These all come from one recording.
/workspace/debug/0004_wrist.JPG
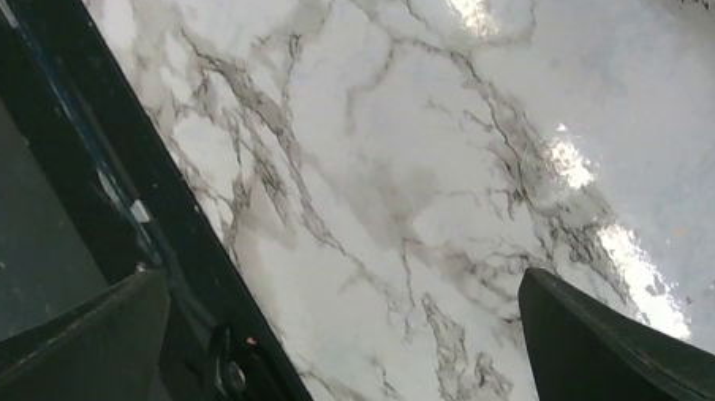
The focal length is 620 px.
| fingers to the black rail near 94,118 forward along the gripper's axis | 236 millimeters |
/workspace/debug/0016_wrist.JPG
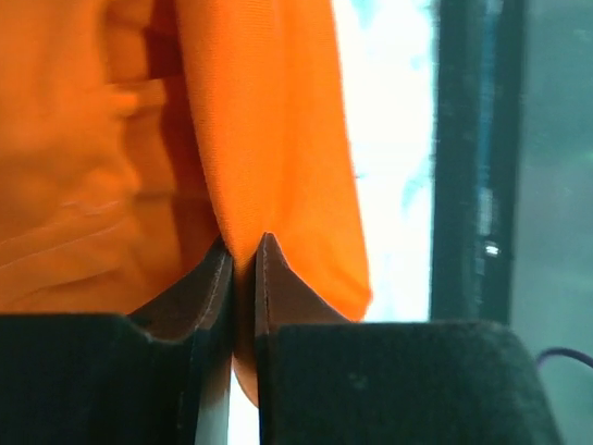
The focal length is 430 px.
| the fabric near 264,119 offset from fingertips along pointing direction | 18 millimeters |
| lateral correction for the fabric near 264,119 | 6 millimeters to the right |
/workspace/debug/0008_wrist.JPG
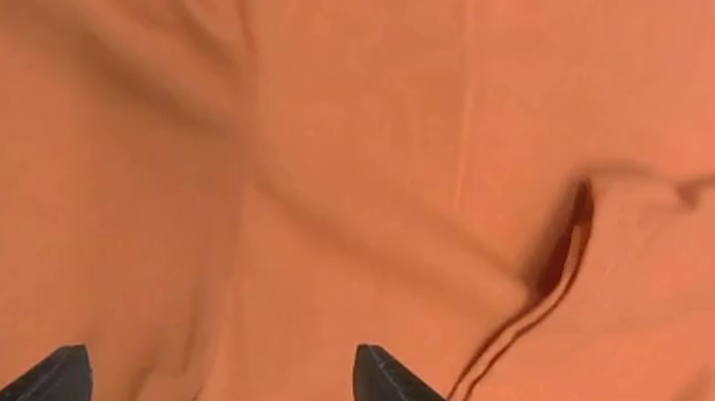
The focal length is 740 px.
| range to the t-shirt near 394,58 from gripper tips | 123 millimeters |
